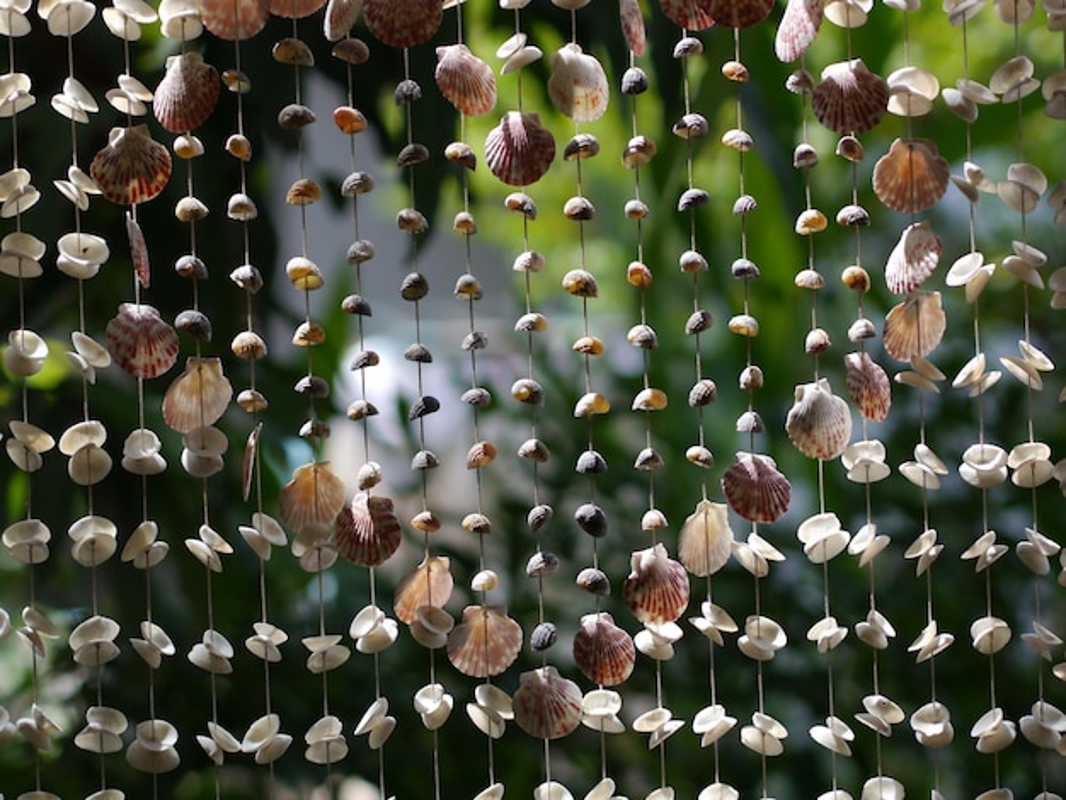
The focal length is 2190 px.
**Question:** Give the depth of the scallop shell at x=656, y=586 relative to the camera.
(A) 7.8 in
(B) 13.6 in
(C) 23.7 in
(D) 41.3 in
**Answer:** (D) 41.3 in

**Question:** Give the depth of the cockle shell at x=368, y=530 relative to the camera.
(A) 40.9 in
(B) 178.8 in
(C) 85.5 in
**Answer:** (A) 40.9 in

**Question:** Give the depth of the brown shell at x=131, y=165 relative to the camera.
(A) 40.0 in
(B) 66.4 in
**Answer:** (A) 40.0 in

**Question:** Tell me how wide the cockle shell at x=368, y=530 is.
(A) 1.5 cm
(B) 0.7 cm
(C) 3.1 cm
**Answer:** (C) 3.1 cm

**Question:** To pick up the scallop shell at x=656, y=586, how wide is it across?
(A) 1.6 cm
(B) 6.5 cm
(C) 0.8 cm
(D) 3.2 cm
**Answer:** (D) 3.2 cm

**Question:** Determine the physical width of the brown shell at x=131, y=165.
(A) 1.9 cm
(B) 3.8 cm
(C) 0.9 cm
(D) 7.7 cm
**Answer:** (B) 3.8 cm

